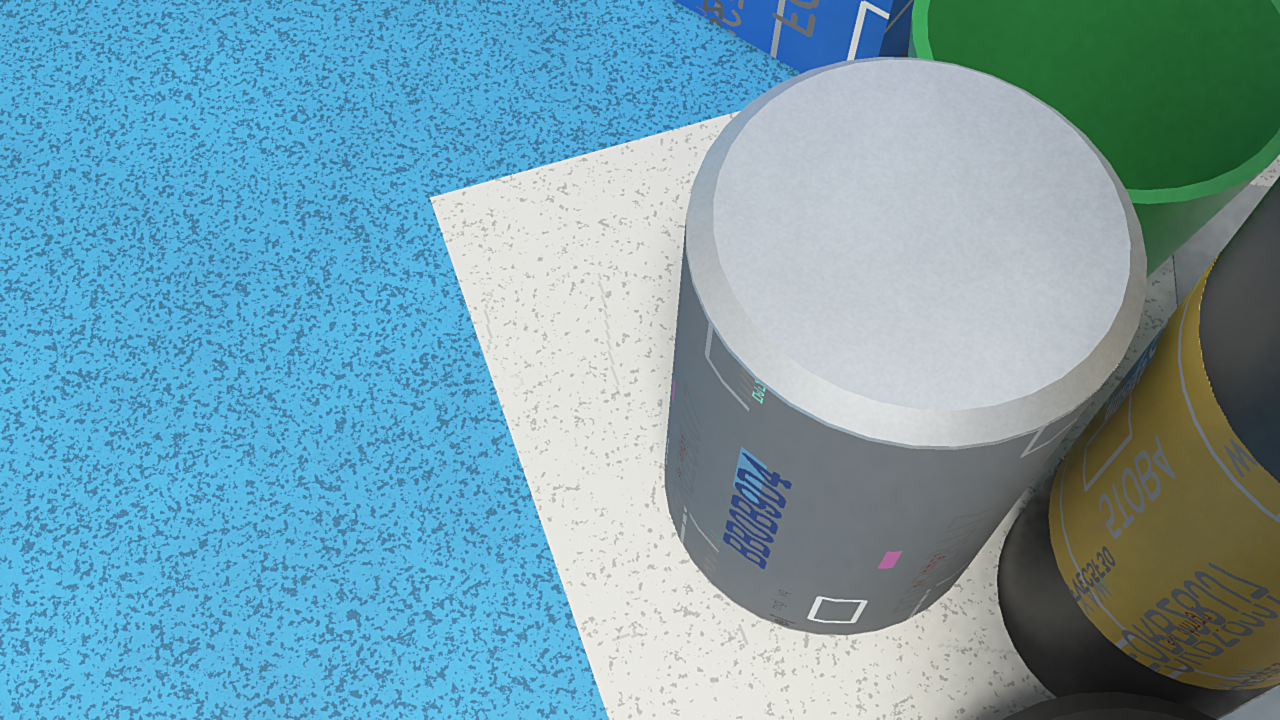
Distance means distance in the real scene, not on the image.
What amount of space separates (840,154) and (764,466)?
53mm

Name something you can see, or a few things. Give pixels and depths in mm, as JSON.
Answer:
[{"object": "can", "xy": [885, 333], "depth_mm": 198}]

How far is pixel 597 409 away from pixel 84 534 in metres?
0.120

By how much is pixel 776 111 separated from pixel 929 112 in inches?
1.00

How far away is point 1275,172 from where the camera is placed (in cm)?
34.9

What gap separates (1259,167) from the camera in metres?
0.243

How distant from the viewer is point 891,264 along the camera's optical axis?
204 mm

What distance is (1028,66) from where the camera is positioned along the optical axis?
12.14 inches

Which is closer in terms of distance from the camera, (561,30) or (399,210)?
(399,210)

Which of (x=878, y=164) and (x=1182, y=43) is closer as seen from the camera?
(x=878, y=164)

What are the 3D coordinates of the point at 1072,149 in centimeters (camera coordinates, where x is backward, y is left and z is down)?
(-21.5, -7.1, -3.4)

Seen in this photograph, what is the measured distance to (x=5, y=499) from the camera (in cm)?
30.1

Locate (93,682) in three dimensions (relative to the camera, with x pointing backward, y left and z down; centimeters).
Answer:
(-28.2, 11.7, 6.9)

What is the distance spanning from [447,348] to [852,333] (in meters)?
0.146

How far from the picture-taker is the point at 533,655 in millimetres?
286

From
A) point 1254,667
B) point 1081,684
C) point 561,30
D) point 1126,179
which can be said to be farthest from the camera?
point 561,30

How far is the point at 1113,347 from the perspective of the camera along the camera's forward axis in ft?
0.657

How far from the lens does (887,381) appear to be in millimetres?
195
